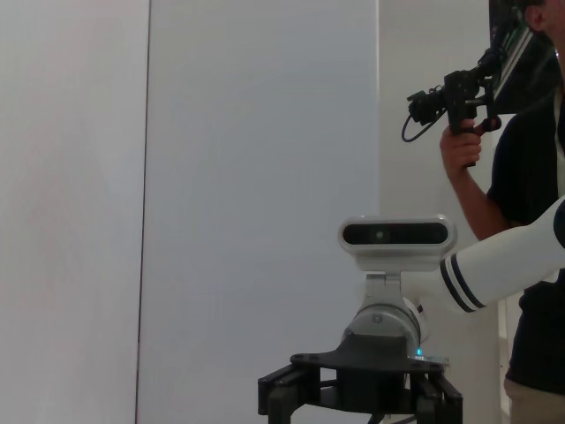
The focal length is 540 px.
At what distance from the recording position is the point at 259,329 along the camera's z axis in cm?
82.0

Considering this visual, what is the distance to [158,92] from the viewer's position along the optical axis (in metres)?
0.879

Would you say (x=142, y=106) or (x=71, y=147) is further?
(x=142, y=106)

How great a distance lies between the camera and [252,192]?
838 mm

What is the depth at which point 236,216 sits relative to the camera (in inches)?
33.04

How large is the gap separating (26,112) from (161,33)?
1.082 ft

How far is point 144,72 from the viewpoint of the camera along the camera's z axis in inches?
34.87

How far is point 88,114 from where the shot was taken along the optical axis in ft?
2.434

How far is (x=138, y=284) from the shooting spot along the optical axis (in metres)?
0.849

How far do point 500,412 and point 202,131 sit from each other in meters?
1.106

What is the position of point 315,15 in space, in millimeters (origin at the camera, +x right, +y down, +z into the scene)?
(61, -311, 845)

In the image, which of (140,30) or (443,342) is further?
(443,342)

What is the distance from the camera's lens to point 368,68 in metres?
0.823

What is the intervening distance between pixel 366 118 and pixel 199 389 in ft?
1.595

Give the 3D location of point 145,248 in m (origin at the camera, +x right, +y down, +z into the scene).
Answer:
(-0.210, 0.055, 0.860)

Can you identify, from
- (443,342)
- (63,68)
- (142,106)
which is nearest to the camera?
(63,68)

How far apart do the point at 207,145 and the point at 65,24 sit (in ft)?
0.861

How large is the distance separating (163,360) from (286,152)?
14.81 inches

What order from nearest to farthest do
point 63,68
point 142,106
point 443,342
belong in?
point 63,68 < point 142,106 < point 443,342

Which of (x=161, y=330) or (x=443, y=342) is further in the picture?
(x=443, y=342)

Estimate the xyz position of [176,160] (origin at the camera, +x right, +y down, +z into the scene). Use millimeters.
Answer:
(-161, -87, 864)

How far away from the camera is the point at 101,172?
0.766 metres

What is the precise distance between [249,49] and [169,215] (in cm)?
29.3
